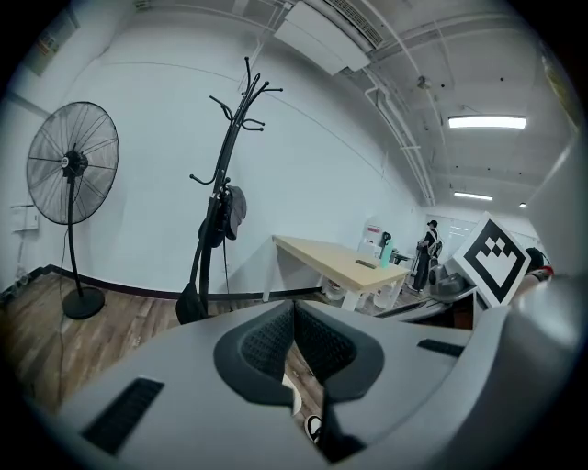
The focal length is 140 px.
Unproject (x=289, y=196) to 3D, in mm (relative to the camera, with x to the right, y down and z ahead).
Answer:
(-37, -396, 1512)

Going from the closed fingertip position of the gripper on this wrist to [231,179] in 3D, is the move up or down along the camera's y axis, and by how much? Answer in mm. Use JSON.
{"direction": "up", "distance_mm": 547}

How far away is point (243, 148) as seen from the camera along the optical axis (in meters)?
1.18

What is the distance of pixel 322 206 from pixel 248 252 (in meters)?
1.07

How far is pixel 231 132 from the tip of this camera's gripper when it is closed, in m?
0.82

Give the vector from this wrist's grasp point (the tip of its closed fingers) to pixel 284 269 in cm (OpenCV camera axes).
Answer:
(-11.6, 39.1, 155.3)

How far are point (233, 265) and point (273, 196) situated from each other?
0.82m

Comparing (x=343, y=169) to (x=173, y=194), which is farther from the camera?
(x=343, y=169)

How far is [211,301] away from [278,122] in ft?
6.67

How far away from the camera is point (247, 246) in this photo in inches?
54.52

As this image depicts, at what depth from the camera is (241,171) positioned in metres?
1.21

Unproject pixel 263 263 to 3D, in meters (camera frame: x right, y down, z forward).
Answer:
(-0.331, 0.343, 1.506)

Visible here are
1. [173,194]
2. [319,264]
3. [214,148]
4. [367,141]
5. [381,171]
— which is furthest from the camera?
[381,171]

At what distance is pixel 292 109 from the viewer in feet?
4.30

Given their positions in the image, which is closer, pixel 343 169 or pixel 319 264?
pixel 319 264

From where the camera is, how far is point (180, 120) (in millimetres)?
838

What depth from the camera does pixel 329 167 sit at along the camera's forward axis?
1.71 m

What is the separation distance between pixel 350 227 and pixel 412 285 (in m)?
2.78

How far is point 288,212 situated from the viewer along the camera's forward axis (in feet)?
5.04

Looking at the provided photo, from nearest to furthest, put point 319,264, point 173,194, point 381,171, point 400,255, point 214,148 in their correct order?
point 319,264
point 173,194
point 214,148
point 381,171
point 400,255

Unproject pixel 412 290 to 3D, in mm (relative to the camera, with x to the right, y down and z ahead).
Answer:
(2935, 1421, 2686)

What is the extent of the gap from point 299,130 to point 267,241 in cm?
132.7

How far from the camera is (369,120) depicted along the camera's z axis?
1983mm

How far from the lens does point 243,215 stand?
79.4 centimetres

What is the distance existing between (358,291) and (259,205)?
1143mm

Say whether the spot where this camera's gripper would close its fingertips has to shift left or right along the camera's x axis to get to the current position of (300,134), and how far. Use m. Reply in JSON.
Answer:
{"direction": "right", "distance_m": 0.080}

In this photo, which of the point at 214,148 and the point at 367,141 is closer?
the point at 214,148
